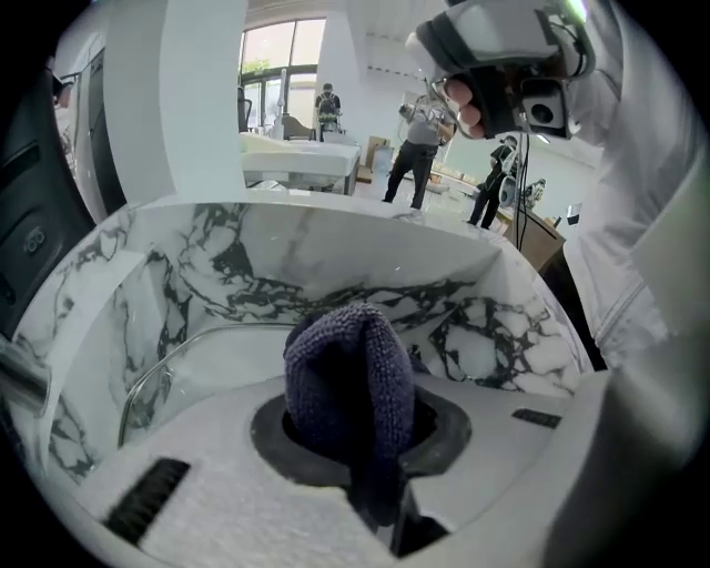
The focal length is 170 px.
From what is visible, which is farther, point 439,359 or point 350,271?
point 439,359

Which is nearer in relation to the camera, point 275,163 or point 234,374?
point 234,374

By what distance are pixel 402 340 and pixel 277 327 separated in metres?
0.16

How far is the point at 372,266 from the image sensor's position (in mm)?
123

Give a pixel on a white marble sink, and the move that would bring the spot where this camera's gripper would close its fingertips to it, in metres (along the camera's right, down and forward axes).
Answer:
(333, 250), offset (-0.023, -0.076, 0.004)

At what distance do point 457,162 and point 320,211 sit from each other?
463.8cm

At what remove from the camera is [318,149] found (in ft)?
2.20

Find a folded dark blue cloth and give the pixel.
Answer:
[346, 377]

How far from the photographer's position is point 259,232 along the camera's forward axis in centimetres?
10.5

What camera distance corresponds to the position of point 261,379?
16.0cm

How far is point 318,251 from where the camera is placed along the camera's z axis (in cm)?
11.5

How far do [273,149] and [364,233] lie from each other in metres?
0.58

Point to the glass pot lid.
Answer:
(205, 377)

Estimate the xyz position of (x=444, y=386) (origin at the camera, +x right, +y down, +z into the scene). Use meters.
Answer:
(0.043, 0.050, 0.068)

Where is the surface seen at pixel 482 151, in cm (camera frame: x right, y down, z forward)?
(284.2, -297.0, 263.3)

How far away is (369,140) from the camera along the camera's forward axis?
281.8 cm

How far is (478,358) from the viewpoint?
108 millimetres

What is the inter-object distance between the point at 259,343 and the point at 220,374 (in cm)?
6.2

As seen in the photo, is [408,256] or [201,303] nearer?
[408,256]

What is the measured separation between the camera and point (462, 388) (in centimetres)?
6.3
